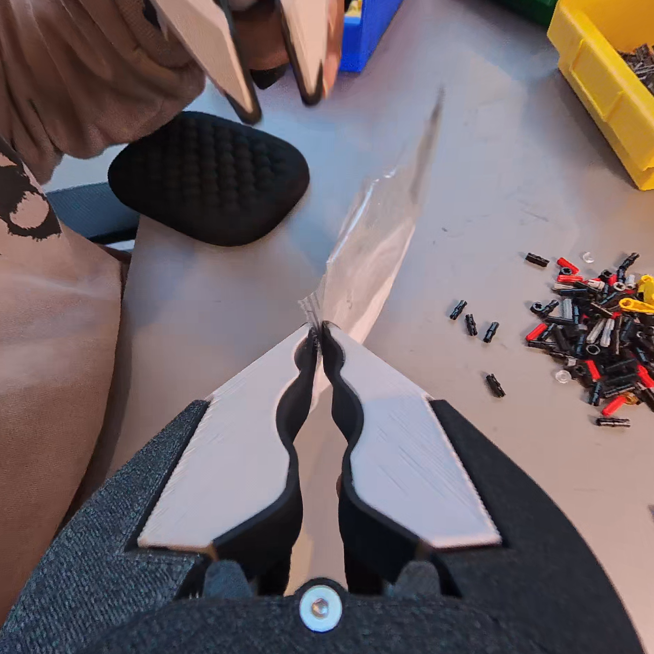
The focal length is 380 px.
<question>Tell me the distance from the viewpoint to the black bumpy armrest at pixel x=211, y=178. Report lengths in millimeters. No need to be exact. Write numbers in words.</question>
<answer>Three hundred forty-one millimetres</answer>
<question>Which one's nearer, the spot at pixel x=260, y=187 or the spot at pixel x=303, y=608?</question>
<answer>The spot at pixel x=303, y=608</answer>
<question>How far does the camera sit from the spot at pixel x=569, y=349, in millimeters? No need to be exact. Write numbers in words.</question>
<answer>Two hundred forty-six millimetres</answer>
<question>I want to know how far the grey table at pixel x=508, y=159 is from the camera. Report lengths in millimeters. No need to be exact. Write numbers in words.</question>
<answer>Three hundred fifty-two millimetres</answer>
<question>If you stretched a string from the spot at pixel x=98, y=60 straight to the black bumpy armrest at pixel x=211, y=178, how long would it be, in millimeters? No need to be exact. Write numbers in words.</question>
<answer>One hundred three millimetres</answer>
